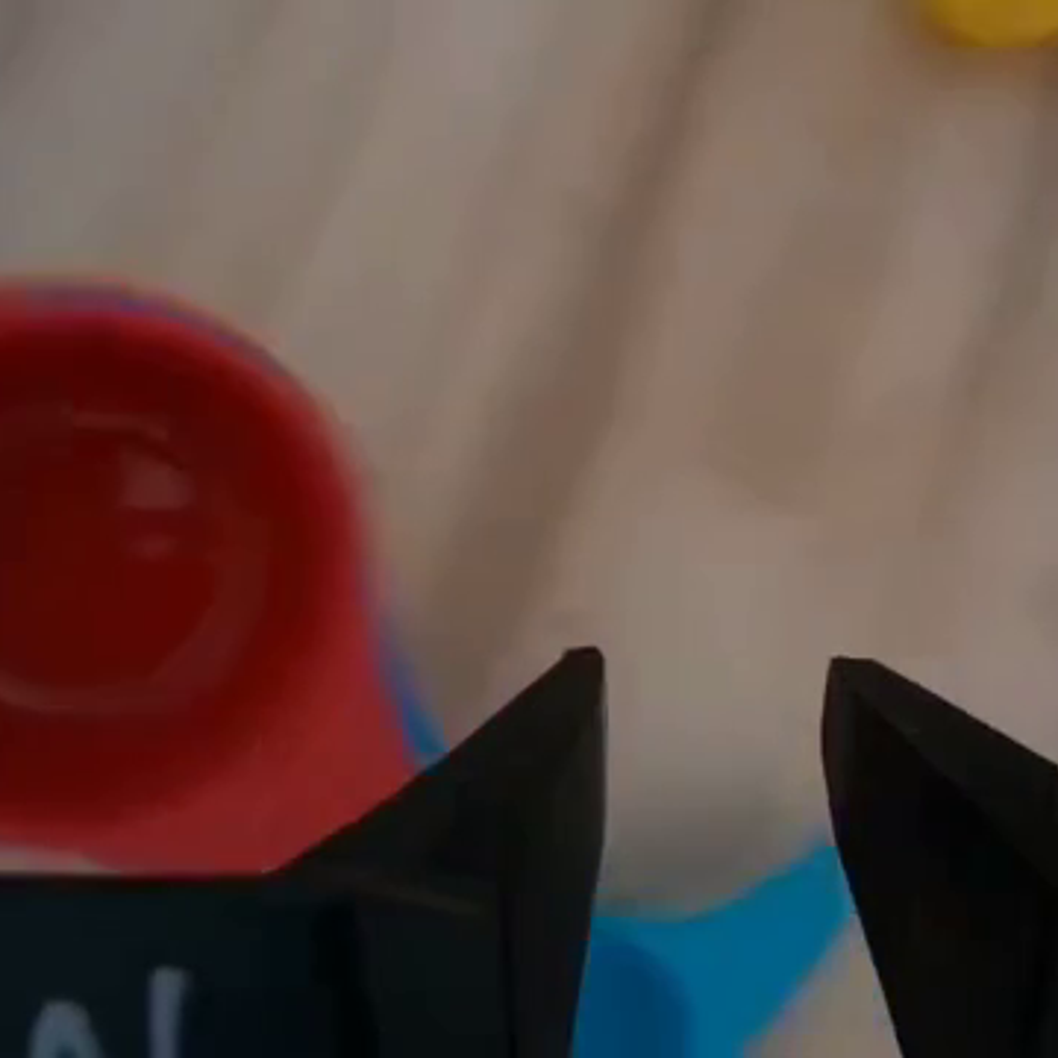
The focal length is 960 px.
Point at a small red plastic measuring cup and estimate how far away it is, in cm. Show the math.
Location: (66, 636)
Opposite edges: (54, 848), (134, 301)
Size in the image = √((134 - 54)² + (848 - 301)²) = 553 px
Actual size ≈ 8.2 cm
Distance = focal length × actual size / size in the image = 960 × 8.2 / 553 = 14.2 cm
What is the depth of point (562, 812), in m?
0.075
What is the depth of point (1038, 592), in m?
0.347
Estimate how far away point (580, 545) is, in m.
0.245
